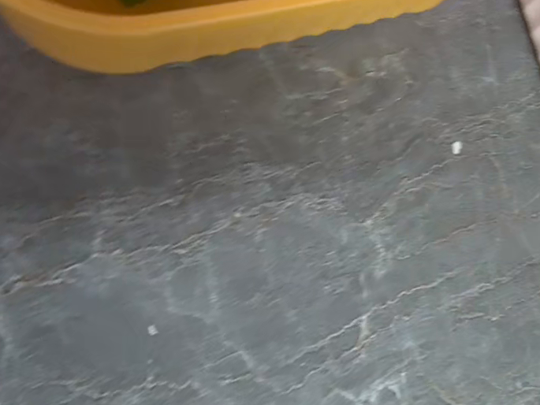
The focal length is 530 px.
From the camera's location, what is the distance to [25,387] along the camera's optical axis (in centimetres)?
23.0

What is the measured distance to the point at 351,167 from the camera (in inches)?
10.67

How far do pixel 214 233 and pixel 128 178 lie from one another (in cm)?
4.0

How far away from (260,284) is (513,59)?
0.201 m

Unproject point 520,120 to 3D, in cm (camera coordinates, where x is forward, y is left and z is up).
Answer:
(30.0, -15.2, 4.7)

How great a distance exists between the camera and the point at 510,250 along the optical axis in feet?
0.927

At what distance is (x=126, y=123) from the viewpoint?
0.254 meters

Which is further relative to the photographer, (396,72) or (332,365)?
(396,72)

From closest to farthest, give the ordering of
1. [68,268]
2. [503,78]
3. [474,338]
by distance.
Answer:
[68,268]
[474,338]
[503,78]

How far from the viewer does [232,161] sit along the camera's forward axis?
0.853 ft

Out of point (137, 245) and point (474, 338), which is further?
point (474, 338)

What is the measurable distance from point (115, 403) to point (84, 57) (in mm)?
123

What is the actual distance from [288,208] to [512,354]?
0.469 ft

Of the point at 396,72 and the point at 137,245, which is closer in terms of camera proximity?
the point at 137,245

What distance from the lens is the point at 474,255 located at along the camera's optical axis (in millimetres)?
277

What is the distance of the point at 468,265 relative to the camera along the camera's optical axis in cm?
27.5

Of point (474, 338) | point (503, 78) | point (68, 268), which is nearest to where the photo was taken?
point (68, 268)

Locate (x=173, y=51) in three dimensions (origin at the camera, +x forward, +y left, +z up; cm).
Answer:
(23.6, 3.5, 5.7)

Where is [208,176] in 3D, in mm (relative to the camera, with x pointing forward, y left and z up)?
(257, 23, 11)

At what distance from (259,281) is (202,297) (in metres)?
0.024

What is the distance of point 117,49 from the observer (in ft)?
0.720

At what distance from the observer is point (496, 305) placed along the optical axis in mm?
274
